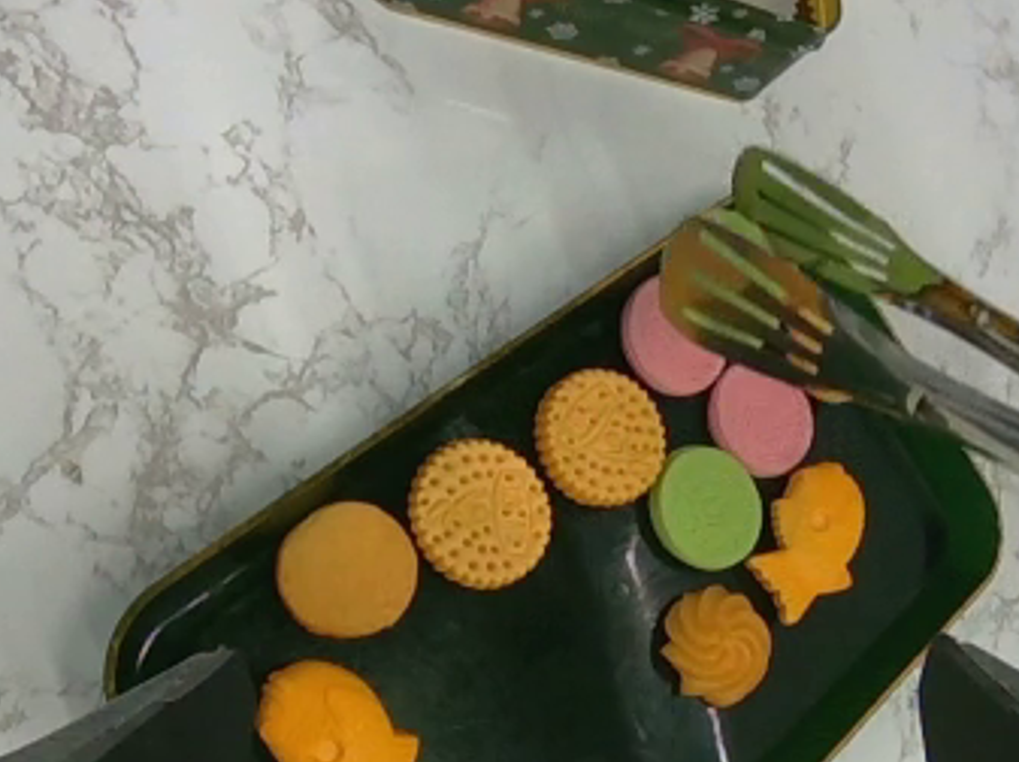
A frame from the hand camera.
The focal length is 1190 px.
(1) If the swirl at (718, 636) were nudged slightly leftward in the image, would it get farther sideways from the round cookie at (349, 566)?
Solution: no
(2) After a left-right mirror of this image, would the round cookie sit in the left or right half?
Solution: right
